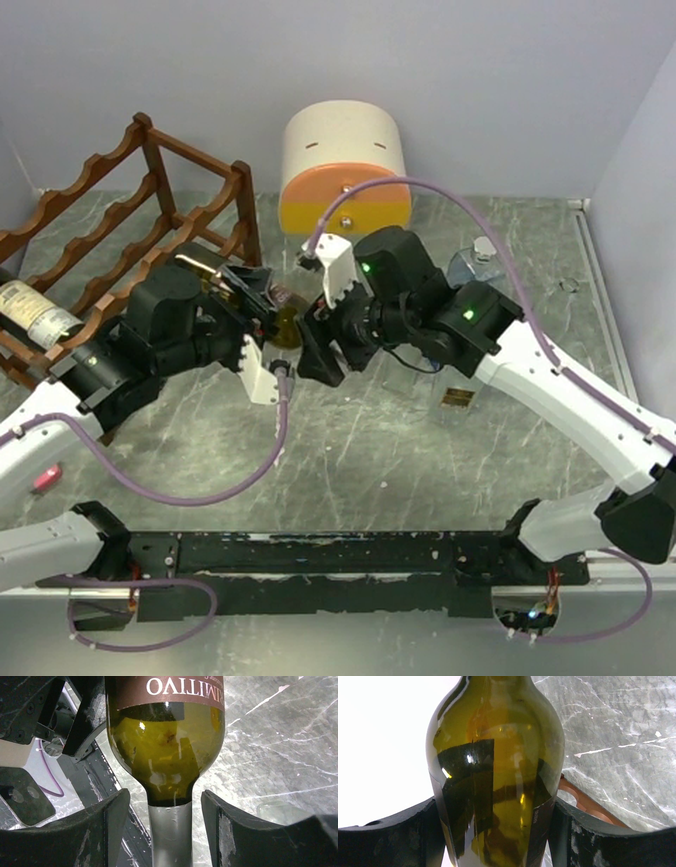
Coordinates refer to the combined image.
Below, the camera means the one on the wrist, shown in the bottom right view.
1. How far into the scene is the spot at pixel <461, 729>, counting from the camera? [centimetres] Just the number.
6.8
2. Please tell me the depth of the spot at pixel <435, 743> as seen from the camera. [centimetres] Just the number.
7.3
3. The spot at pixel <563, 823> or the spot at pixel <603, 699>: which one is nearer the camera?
spot at pixel <563, 823>
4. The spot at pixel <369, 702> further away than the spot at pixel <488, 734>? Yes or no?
Yes.
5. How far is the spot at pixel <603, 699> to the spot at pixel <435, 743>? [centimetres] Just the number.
35.4
